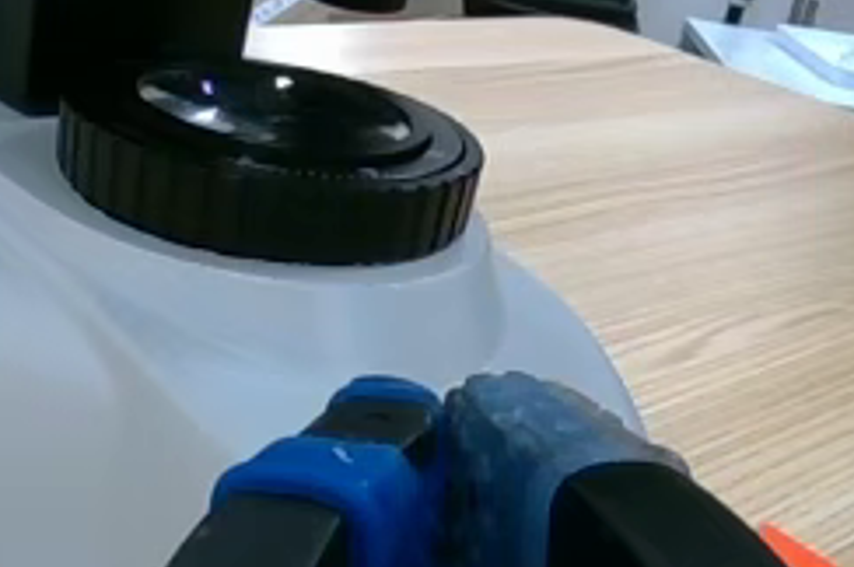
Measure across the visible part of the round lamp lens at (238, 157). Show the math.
True span ≈ 6.0 cm
Endpoints: (61, 124), (474, 202)
Span in the image = √((474 − 61)² + (202 − 124)²) = 420 px
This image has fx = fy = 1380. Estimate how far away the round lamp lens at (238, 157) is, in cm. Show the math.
Distance from the camera = focal length × true span / span in the image = 1380 × 6.0 / 420 = 19.7 cm
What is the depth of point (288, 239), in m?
0.187
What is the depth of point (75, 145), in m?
0.195
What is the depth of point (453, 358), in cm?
19.4
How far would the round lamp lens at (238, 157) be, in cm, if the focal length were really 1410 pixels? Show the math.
Distance from the camera = focal length × true span / span in the image = 1410 × 6.0 / 420 = 20.1 cm
